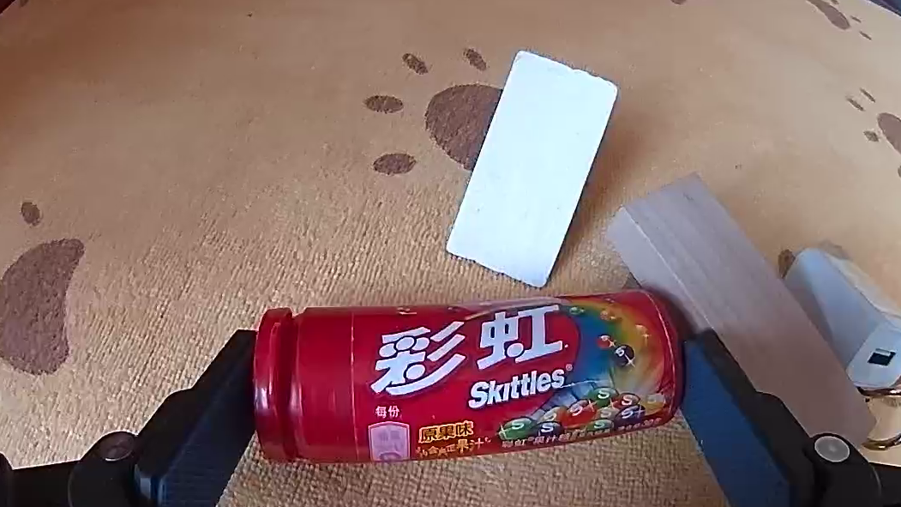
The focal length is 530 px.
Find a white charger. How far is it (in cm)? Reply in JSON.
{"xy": [852, 328], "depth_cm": 11.0}
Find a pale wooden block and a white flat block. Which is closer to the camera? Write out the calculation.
Pale wooden block: pixel (728, 302), depth ≈ 11.4 cm
White flat block: pixel (531, 169), depth ≈ 13.9 cm
Depths: 11.4 < 13.9
Closer: pale wooden block
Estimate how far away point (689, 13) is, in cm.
25.5
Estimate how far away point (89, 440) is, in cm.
9.3
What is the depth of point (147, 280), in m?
0.124
